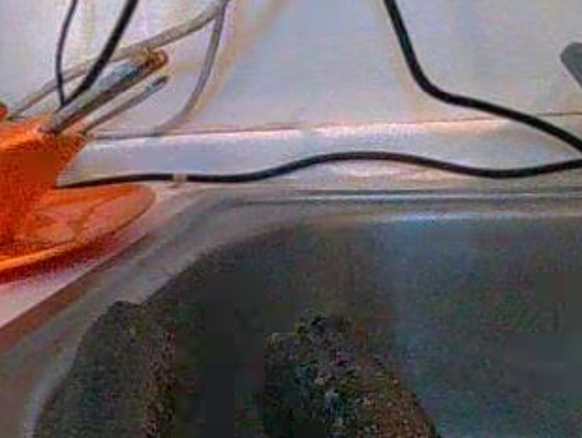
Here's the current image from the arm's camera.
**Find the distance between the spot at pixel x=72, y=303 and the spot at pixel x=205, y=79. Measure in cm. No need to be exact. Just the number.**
28

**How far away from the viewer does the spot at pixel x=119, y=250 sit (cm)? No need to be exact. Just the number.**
40

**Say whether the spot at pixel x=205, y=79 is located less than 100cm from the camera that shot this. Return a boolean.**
true

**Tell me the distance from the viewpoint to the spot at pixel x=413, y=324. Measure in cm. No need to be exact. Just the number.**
47

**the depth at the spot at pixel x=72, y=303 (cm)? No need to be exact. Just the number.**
32

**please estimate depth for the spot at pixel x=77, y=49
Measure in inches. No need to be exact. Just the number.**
22

